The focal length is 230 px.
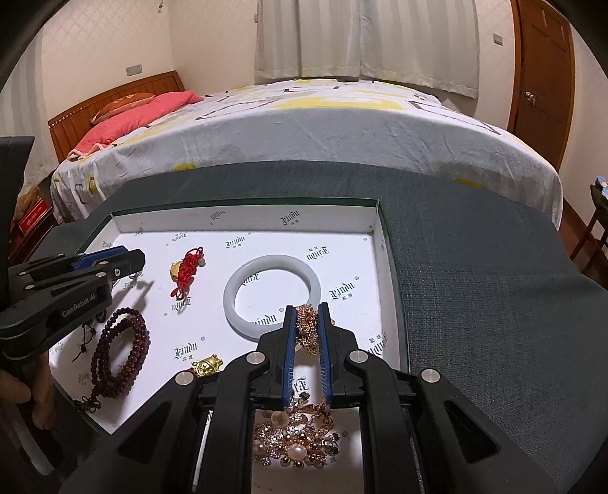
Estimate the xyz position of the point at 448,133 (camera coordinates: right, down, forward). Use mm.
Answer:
(230, -197, 291)

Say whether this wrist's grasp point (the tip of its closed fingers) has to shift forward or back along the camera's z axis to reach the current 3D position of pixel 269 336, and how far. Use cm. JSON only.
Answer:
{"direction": "back", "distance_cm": 3.7}

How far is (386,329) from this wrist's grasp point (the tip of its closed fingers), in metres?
0.048

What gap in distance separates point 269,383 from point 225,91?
6.833ft

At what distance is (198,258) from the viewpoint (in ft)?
0.618

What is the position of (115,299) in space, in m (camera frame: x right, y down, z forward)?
(-0.186, 0.043, 0.166)

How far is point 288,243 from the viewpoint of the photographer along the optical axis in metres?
0.201

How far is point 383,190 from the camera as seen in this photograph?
0.285m

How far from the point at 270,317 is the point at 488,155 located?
1.375ft

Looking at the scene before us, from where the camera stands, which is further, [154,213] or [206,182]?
[206,182]

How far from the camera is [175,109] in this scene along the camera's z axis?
3.451ft

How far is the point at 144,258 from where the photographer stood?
0.163 metres

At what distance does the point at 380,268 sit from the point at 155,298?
0.185 meters

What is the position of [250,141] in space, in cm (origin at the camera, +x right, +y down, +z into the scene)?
(-10.5, -21.0, 38.7)

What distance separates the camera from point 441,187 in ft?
0.953

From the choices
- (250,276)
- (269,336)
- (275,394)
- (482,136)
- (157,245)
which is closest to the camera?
(275,394)

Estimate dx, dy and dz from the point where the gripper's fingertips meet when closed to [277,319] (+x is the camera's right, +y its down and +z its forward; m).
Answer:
(-0.021, 0.006, 0.021)

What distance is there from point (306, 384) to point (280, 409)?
6.1 cm

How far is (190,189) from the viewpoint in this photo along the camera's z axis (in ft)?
1.115

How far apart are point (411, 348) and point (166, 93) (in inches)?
69.87

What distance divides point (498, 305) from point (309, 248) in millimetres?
170

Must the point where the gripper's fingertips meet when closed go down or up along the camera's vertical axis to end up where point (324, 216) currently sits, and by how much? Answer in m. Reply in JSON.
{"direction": "up", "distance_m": 0.069}

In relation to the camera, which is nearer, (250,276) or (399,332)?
(399,332)

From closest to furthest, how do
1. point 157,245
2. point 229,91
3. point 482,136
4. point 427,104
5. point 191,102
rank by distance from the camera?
point 157,245 → point 482,136 → point 427,104 → point 191,102 → point 229,91

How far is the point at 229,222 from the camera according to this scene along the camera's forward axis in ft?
0.699

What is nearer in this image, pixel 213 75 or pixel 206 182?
pixel 206 182

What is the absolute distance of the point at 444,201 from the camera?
260 mm
